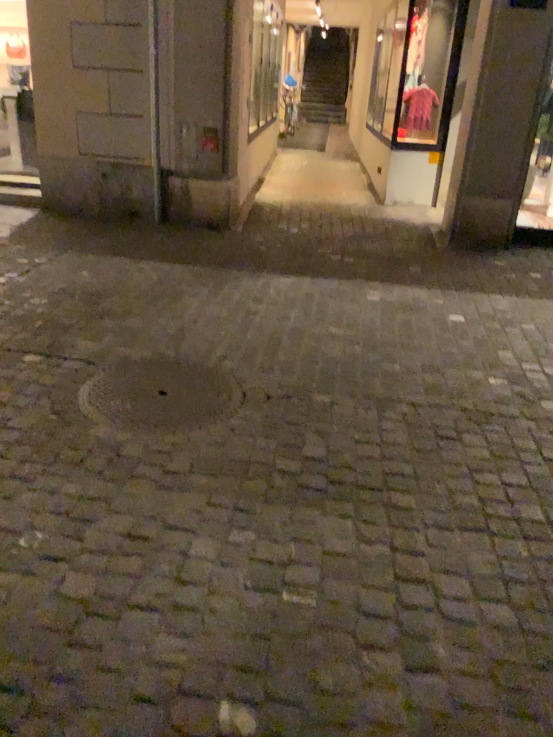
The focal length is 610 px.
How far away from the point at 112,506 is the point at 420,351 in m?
2.01

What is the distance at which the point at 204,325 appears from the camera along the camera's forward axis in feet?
11.6

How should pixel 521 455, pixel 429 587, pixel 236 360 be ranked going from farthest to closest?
pixel 236 360 > pixel 521 455 > pixel 429 587

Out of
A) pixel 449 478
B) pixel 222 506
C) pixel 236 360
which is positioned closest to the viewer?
pixel 222 506

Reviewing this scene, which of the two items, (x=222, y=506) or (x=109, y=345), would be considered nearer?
(x=222, y=506)

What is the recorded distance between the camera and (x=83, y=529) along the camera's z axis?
1841mm

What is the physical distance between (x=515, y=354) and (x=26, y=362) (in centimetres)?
260

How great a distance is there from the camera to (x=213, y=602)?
162cm

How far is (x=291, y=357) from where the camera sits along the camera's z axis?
3207mm

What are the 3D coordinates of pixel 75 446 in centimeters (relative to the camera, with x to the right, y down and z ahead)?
(-75, 32, 228)

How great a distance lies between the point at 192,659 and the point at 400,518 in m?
0.86

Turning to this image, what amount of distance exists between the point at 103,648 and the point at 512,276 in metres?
4.26

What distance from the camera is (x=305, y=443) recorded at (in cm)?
242

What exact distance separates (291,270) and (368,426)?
2218 millimetres

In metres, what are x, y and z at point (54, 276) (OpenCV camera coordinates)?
(-1.50, -0.57, 4.14)

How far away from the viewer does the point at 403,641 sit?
5.08ft

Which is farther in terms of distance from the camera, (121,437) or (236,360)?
(236,360)

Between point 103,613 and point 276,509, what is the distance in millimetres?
659

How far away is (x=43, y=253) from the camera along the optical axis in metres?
4.61

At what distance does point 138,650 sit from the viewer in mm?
1455

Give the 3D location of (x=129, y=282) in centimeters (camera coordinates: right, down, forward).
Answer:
(-98, -53, 411)

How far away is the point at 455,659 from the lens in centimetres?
151
